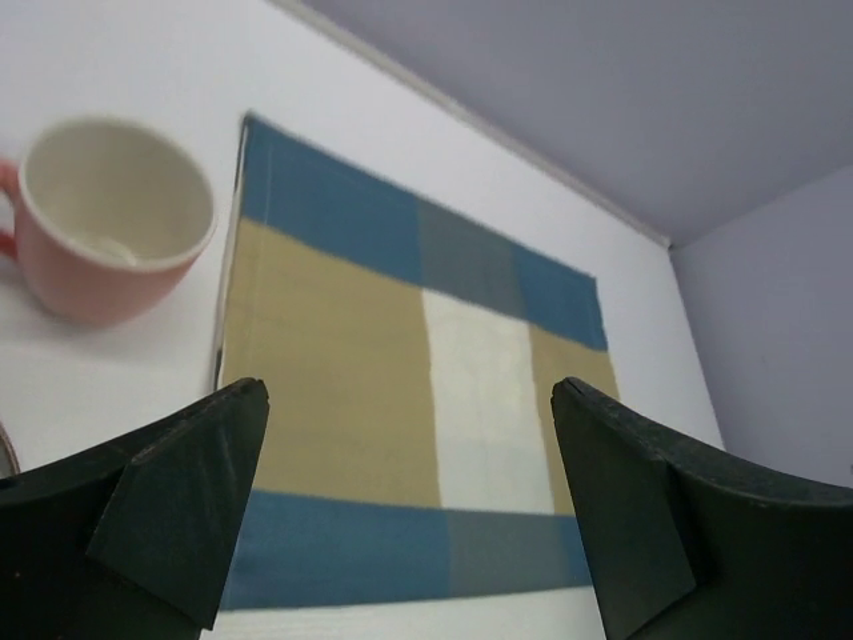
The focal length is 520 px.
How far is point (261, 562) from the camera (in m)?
0.31
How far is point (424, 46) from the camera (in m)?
0.59
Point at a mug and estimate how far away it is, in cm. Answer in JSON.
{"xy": [111, 200], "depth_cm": 28.9}
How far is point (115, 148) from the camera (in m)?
0.26
